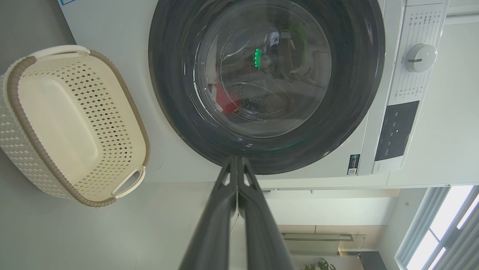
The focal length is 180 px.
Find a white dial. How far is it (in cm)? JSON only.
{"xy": [421, 58], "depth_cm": 35.2}
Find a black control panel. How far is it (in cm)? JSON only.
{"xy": [397, 129], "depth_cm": 43.6}
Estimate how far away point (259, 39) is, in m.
0.43
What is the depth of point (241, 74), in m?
0.48
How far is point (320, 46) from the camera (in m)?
0.39
